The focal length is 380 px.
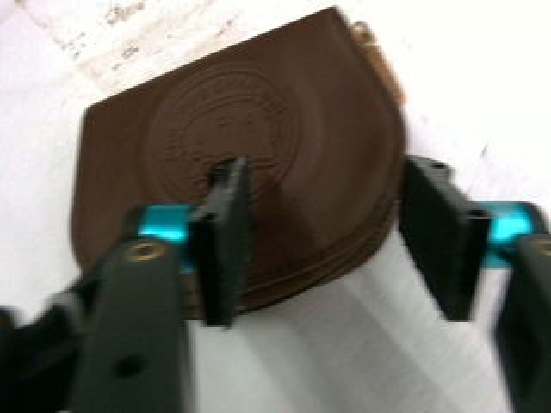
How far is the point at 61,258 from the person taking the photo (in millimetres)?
147

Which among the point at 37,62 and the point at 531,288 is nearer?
the point at 531,288

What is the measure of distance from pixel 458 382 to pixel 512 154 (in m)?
0.077

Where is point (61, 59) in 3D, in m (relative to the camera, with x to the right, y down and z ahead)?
(-0.108, -0.075, 0.195)

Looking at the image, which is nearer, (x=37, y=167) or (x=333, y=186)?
(x=333, y=186)

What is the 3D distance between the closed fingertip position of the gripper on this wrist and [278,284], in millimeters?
24

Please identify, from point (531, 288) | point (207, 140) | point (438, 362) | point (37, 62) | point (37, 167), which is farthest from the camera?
point (37, 62)

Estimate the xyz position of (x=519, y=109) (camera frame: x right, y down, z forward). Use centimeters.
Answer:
(8.7, -3.5, 12.9)

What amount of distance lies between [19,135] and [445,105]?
0.187m

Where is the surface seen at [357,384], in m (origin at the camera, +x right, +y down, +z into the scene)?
(0.024, 0.052, 0.107)

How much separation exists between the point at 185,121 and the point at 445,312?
106 mm

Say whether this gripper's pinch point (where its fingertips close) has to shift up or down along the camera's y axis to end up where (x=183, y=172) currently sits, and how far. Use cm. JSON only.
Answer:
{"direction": "up", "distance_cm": 1.8}

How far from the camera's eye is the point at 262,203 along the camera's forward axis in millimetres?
117

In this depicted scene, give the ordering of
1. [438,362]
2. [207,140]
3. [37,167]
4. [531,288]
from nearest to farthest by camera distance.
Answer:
[531,288] → [438,362] → [207,140] → [37,167]

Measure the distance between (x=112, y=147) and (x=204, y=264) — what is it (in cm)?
9.0

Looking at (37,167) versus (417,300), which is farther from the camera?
(37,167)

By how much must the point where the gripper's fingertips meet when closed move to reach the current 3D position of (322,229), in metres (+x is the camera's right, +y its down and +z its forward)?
(0.000, 0.001, 0.002)

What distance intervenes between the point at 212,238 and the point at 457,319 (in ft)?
0.182

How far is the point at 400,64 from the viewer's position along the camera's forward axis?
0.484 feet

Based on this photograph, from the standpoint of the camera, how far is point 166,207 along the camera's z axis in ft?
0.292

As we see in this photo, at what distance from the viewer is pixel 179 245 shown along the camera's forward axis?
8.1 cm

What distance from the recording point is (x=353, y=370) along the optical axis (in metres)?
0.108

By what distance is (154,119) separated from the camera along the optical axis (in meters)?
0.144

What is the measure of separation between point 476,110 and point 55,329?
0.462 feet

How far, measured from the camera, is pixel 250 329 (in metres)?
0.120

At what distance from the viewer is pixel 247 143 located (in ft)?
0.412

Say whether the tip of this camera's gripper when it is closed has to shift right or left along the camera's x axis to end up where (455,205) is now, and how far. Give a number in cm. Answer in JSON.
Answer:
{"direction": "right", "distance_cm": 2.2}
